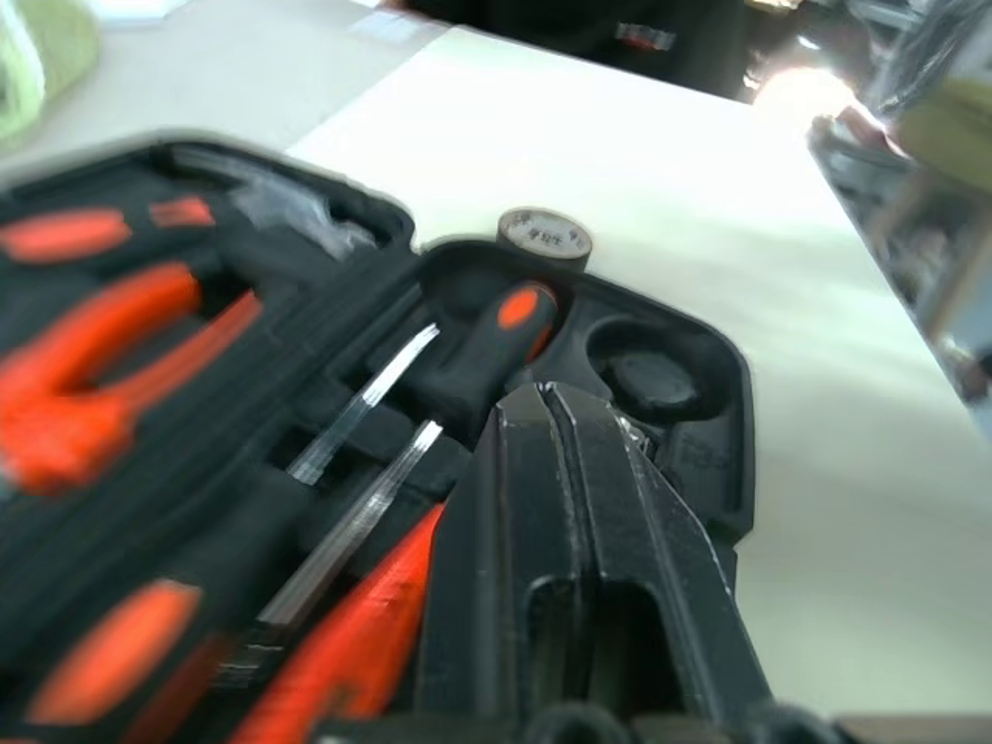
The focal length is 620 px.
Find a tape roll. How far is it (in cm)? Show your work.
Location: (546, 236)
Edge pixels: (500, 216), (589, 252)
Size in the image = √((589 − 500)² + (252 − 216)²) = 96 px
Physical size ≈ 4.7 cm
Depth = focal length × physical size ÷ size in the image = 620 × 4.7 ÷ 96 = 30.4 cm
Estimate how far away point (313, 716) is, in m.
0.112
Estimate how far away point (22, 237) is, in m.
0.198
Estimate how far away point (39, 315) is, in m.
0.173
